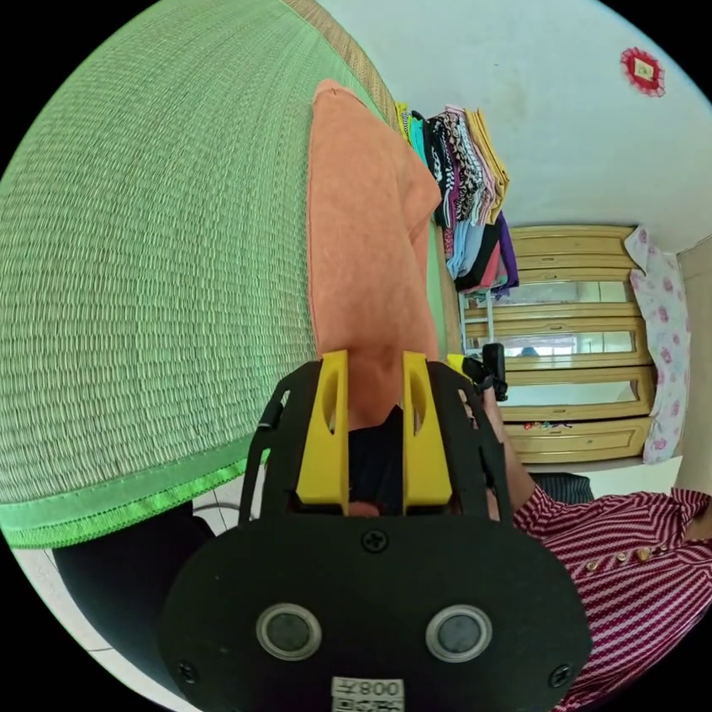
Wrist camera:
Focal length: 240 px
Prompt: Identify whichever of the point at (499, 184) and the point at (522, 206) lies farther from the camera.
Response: The point at (522, 206).

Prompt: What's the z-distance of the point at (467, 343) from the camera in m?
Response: 1.81 meters.

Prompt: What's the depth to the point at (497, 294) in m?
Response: 1.71 meters.

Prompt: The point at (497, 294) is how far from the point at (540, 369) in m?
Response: 0.75 meters.

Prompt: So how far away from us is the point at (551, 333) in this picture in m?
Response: 1.55 meters.

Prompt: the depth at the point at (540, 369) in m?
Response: 1.63 meters.

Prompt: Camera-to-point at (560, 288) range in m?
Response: 1.49 meters.

